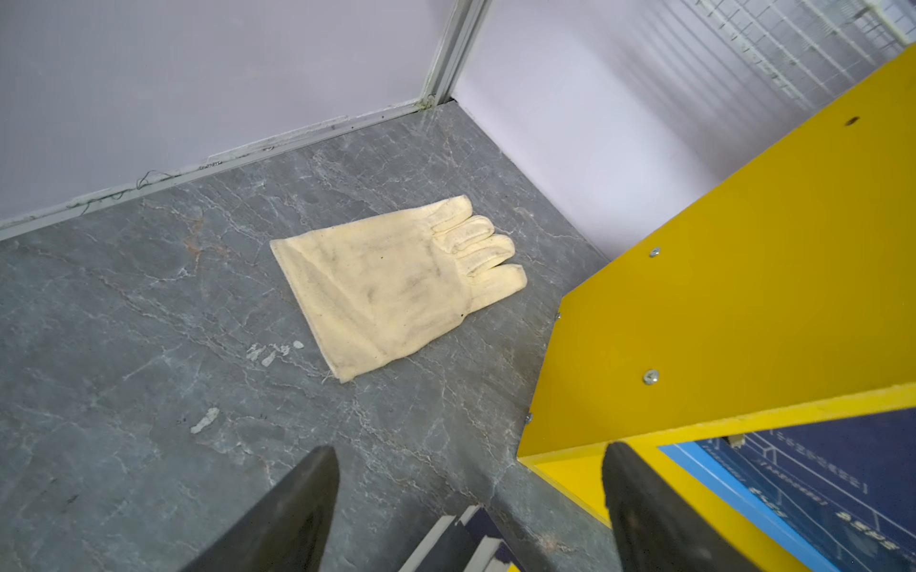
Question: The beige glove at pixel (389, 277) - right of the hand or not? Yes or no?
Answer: No

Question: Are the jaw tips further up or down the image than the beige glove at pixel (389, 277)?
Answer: Down

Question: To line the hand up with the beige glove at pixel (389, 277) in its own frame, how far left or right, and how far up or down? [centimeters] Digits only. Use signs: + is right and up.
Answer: [-6.8, -4.7]

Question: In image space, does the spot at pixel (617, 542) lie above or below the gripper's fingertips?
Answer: Below

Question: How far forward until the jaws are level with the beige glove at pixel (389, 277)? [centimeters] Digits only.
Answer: 21.9

